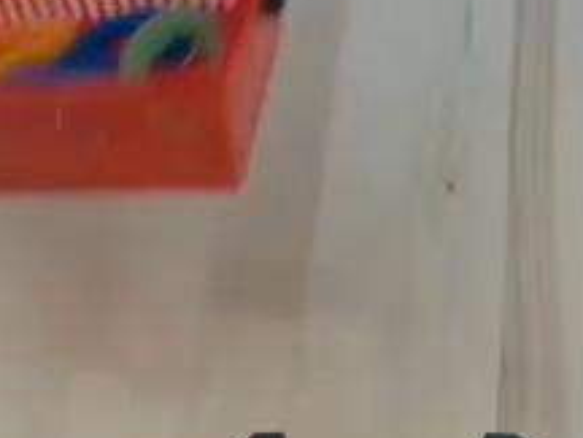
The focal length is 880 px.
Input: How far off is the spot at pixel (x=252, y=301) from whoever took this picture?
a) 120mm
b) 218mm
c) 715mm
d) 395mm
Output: d
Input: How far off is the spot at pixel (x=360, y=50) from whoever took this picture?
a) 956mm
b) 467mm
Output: b
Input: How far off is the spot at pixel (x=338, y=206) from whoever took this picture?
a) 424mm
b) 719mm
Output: a
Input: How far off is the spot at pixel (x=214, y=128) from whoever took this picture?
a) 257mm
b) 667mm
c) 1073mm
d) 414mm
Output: a
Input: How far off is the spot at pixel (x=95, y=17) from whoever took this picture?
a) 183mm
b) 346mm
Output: b
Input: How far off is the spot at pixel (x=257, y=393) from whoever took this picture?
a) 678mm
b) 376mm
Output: b
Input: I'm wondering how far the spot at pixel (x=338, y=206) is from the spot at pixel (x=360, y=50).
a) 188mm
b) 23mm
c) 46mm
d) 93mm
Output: d
